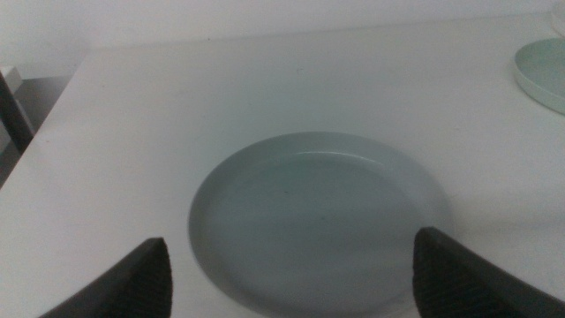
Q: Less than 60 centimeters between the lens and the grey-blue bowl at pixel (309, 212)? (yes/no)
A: yes
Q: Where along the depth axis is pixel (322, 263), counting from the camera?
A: about 27.3 centimeters
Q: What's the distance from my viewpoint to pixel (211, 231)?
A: about 30.0 centimeters
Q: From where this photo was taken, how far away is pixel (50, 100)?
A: about 63.2 centimeters
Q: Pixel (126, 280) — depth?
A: about 9.0 centimeters
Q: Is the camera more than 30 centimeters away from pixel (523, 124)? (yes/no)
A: yes
